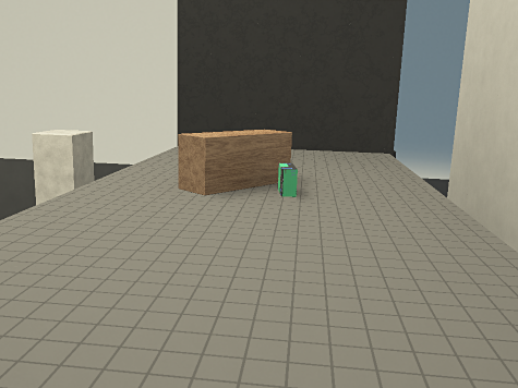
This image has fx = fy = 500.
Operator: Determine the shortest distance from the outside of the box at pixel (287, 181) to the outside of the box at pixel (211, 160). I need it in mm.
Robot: 37
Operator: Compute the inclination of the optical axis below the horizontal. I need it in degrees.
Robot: 12
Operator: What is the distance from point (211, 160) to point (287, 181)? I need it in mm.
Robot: 146
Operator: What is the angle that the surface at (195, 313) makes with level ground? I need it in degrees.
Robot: 0
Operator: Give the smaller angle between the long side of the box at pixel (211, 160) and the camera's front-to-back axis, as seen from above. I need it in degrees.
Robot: 43
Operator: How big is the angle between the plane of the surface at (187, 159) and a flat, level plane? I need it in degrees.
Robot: 90
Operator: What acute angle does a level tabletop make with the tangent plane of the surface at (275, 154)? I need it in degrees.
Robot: 90
